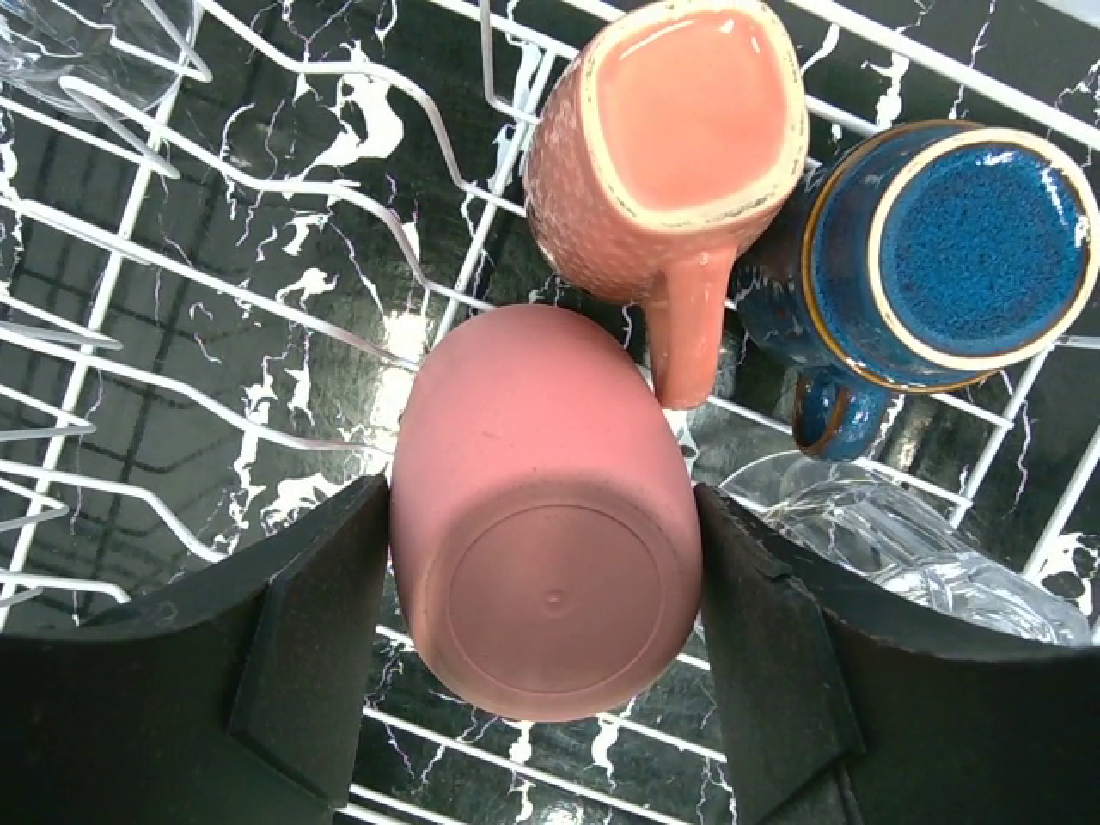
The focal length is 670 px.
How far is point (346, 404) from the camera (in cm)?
24.7
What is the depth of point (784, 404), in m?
0.247
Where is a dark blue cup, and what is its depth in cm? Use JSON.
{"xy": [930, 258], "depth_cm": 14.0}
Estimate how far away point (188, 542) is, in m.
0.255
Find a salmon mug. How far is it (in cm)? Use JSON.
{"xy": [547, 557], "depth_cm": 11.5}
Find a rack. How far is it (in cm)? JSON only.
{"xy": [155, 145], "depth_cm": 22.6}
